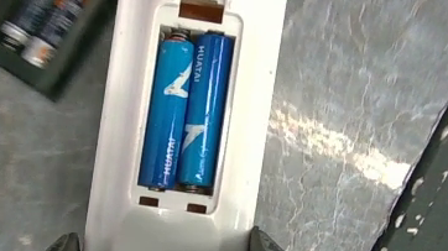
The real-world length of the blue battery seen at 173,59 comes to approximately two inches.
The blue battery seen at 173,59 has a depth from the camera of five inches.
